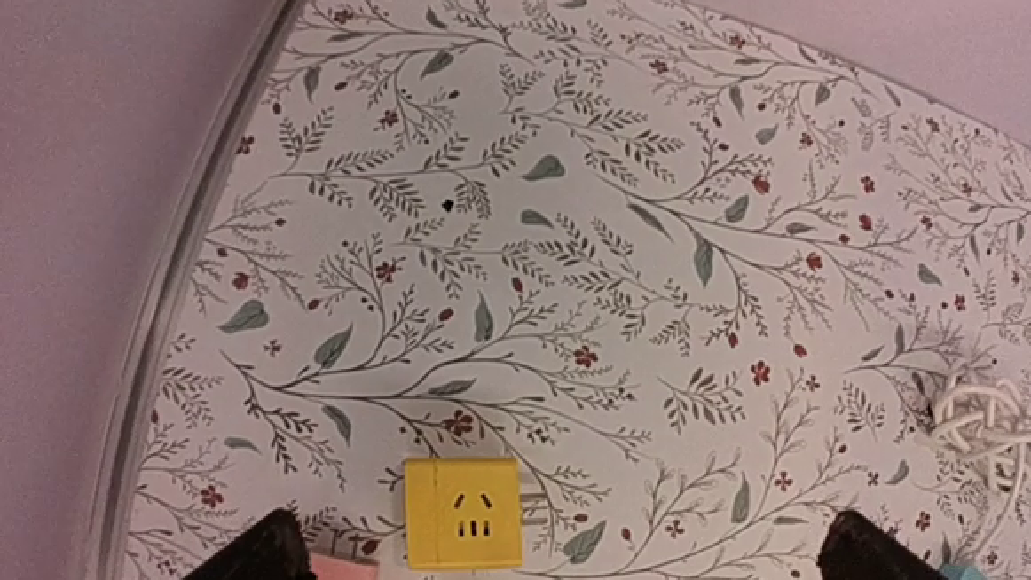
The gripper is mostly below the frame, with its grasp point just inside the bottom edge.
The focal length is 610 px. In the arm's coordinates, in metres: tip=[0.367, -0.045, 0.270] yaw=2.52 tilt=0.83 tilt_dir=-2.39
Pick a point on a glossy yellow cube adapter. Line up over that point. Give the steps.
Glossy yellow cube adapter: pixel (464, 501)
Going straight down, the gripper lands at: (473, 499)
Error right in the picture ≈ -0.004 m
Error up in the picture ≈ -0.001 m
Picture right, in the arm's axes = (cos(yaw), sin(yaw)) = (cos(2.52), sin(2.52)) = (-0.813, 0.582)
Picture up, in the arm's axes = (-sin(yaw), cos(yaw)) = (-0.582, -0.813)
Move = error right × picture right + error up × picture up = -0.004 × (-0.813, 0.582) + (-0.001) × (-0.582, -0.813) = (0.004, -0.002) m
Target = tip + move = (0.367, -0.045) + (0.004, -0.002) = (0.371, -0.047) m
Distance to move = √(0.004² + (-0.002)²) = 0.004 m
Lined up already (within 0.02 m)? 0.004 < 0.02, so yes
